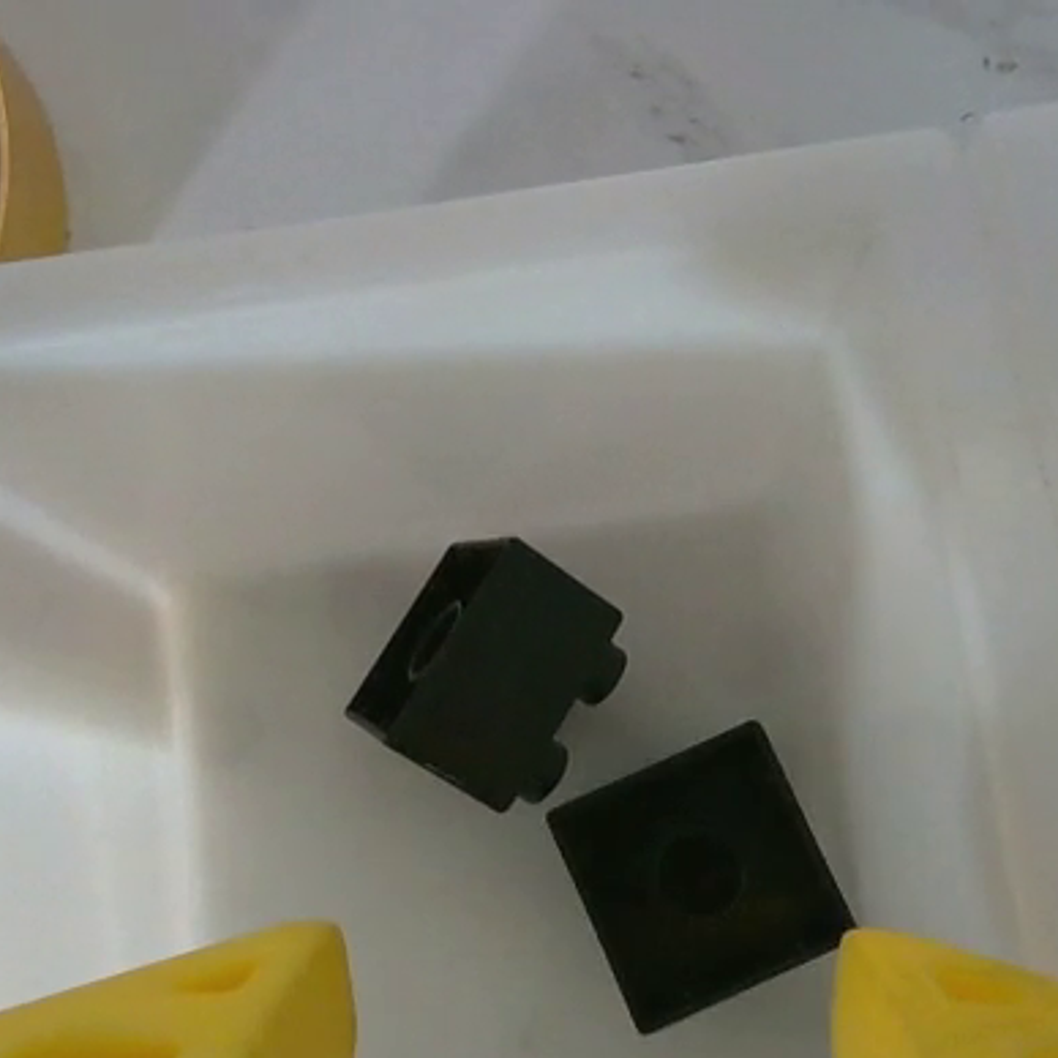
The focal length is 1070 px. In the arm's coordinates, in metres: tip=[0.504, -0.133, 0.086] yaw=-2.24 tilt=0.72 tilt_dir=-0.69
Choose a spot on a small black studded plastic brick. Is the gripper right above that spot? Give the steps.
Small black studded plastic brick: pixel (710, 893)
Going straight down, the gripper lands at: (588, 946)
Gap right in the picture ≈ 0.016 m
Gap up in the picture ≈ 0.007 m
Picture right, in the arm's axes = (cos(yaw), sin(yaw)) = (cos(-2.24), sin(-2.24)) = (-0.620, -0.784)
Picture up, in the arm's axes = (-sin(yaw), cos(yaw)) = (0.784, -0.620)
Move = gap right * picture right + gap up * picture up = 0.016 * (-0.620, -0.784) + 0.007 * (0.784, -0.620) = (-0.004, -0.017) m
Target = tip + move = (0.504, -0.133) + (-0.004, -0.017) = (0.500, -0.150) m
Distance to move = sqrt((-0.004)^2 + (-0.017)^2) = 0.017 m
Lined up (within 0.02 m)? 0.017 < 0.02, so yes
